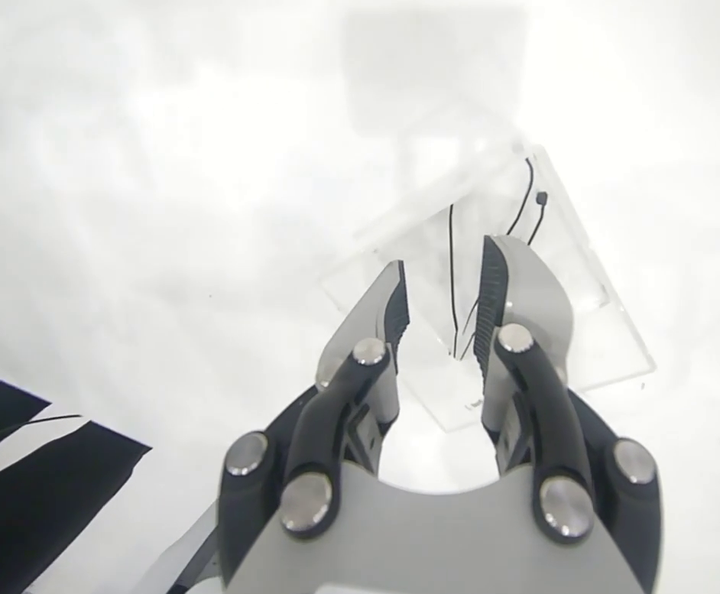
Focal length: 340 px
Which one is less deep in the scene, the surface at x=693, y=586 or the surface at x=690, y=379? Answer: The surface at x=690, y=379.
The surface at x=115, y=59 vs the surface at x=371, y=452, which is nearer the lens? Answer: The surface at x=371, y=452.
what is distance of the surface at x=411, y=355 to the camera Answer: 19.6 centimetres.
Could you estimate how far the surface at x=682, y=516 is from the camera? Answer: 18.8 centimetres.
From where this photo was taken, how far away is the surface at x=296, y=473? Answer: 7.1 centimetres.
